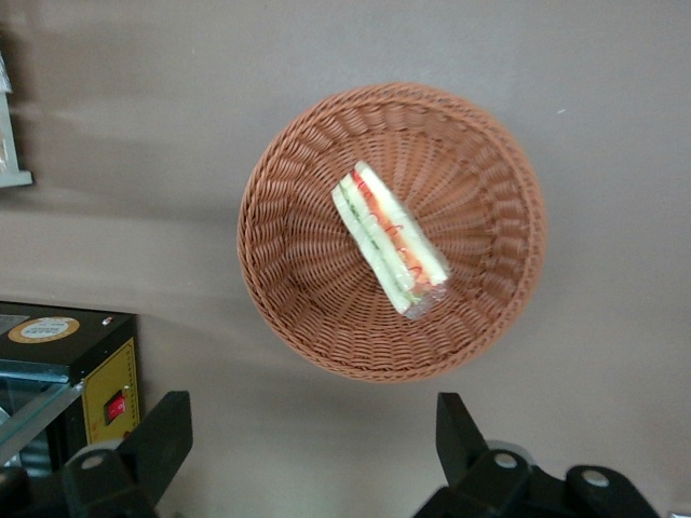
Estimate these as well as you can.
Operator: Range to the surface at (444, 185) in cm?
Robot: ~41.9 cm
Operator: Measure how far the surface at (212, 212) and the basket at pixel (293, 281) are from each other. (Unit: cm)
Robot: ~11.5 cm
Operator: Give me the depth of the surface at (0, 229). (Unit: cm)
Robot: ~46.7 cm
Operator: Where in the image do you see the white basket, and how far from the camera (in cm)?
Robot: There isn't a white basket in this view.
